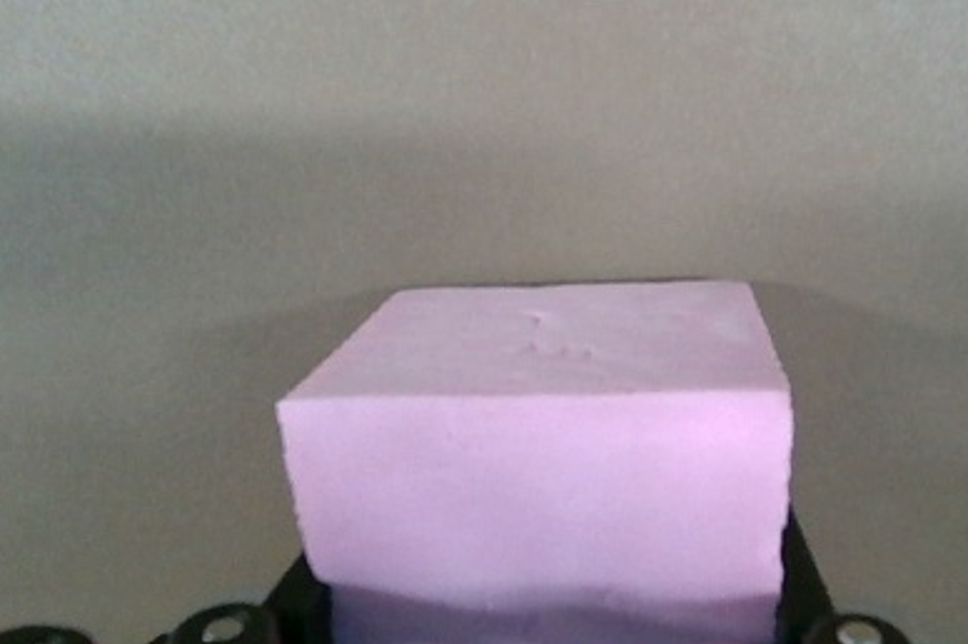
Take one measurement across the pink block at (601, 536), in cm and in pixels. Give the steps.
Actual span ~ 5.8 cm
Endpoints: (305, 536), (779, 536)
Apparent span = 779 - 305 = 474 px
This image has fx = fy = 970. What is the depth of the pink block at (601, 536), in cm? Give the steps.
Distance = focal length * actual span / apparent span = 970 * 5.8 / 474 = 11.9 cm
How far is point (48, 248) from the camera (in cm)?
17.6
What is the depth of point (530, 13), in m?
0.172
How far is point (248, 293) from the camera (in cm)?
17.8
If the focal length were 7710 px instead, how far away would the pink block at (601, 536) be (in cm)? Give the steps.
Distance = focal length * actual span / apparent span = 7710 * 5.8 / 474 = 94.3 cm
